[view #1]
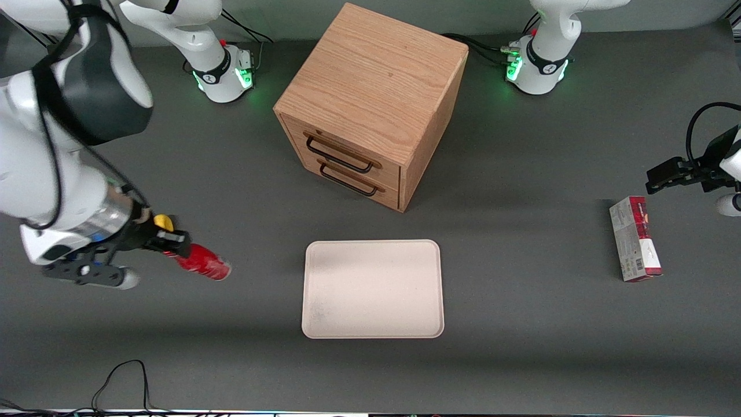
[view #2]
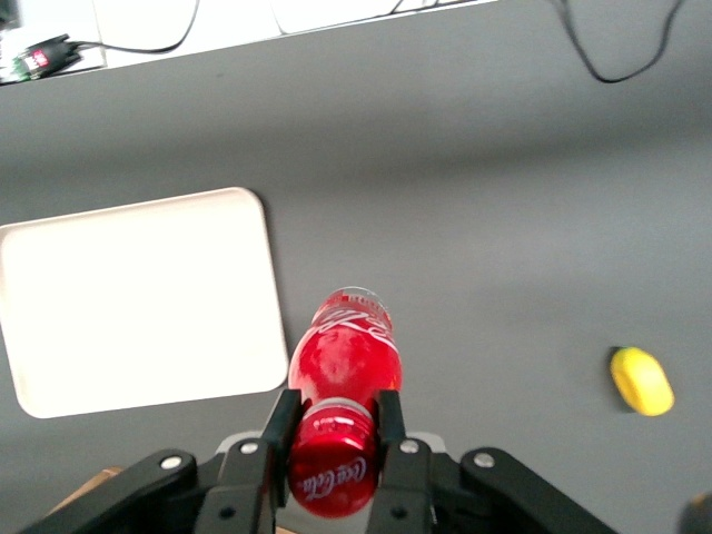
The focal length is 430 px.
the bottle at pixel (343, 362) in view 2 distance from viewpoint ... 0.16 meters
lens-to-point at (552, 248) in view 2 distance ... 0.53 meters
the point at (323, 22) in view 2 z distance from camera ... 0.52 meters
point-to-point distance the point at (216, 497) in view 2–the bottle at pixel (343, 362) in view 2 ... 0.08 meters
